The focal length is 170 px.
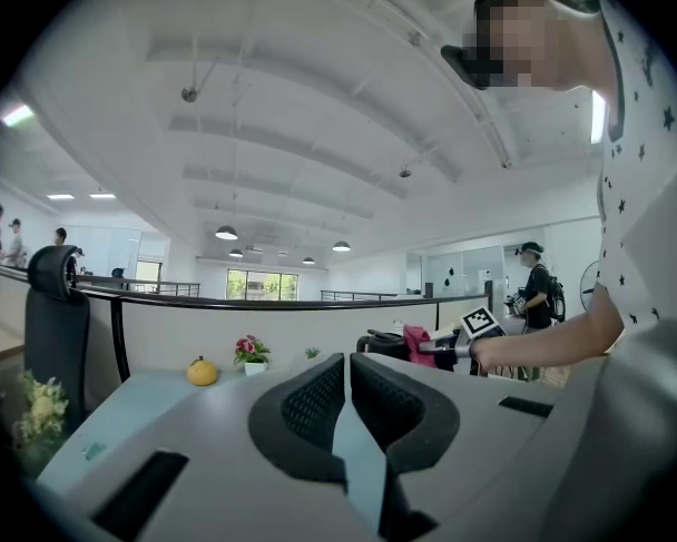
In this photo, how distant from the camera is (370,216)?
17.153 feet

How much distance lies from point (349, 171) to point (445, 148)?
1.955 meters

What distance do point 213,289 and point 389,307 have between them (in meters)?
6.235

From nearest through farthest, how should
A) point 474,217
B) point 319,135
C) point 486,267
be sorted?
point 319,135 < point 474,217 < point 486,267

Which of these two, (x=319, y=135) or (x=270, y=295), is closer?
(x=319, y=135)

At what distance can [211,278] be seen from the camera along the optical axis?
5081 millimetres

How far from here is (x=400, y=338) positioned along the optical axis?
0.369 m

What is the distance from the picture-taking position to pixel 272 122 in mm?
2124

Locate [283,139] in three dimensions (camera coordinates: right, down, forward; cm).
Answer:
(-101.8, -239.6, 253.9)

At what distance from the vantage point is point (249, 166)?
3062 mm

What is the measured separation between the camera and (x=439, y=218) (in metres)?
3.388

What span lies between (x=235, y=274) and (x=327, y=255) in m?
3.470

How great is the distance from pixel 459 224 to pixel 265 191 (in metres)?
4.444

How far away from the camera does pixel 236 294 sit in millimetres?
5150

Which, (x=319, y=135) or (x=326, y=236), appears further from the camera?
(x=326, y=236)

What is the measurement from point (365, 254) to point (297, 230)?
2.504m

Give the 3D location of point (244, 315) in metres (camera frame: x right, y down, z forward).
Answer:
(-0.340, 0.161, 0.555)

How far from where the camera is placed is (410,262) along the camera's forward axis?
528.3 centimetres

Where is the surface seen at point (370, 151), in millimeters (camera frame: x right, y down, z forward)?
(593, -2281, 2786)

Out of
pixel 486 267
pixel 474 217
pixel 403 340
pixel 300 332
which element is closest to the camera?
pixel 403 340

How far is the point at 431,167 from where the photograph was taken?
282.1 centimetres

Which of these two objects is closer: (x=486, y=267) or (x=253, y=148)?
(x=253, y=148)

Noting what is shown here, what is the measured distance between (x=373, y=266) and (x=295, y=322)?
486.3 centimetres
